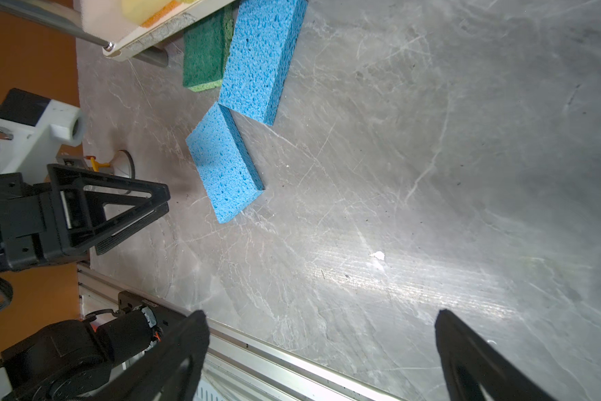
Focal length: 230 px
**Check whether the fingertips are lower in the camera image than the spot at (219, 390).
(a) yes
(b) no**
(b) no

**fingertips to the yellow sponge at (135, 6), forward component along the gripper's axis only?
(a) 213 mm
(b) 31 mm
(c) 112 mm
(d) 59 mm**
(a) 213 mm

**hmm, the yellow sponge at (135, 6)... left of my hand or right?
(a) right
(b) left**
(b) left

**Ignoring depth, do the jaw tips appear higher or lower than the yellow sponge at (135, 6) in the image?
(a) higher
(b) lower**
(b) lower

